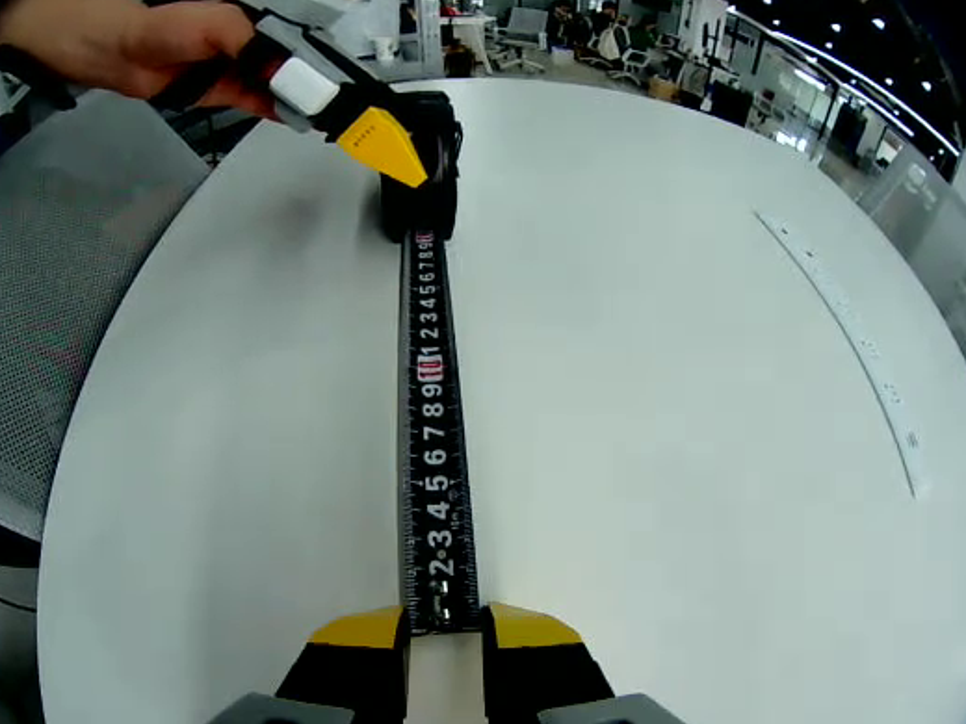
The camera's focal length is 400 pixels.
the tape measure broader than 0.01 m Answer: Yep
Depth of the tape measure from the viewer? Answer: 0.113 m
